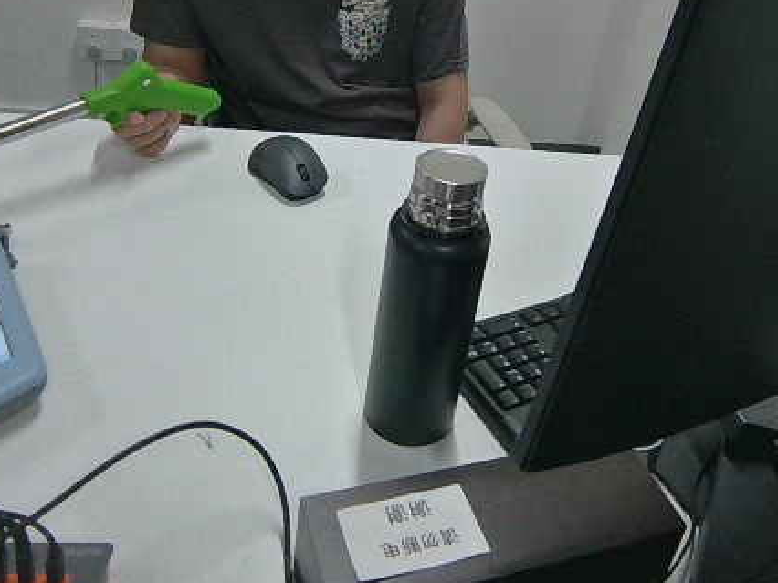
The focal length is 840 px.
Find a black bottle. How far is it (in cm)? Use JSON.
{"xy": [439, 234], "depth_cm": 55.3}
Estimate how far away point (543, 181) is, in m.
1.02
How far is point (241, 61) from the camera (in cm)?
121.1
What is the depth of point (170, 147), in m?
0.96
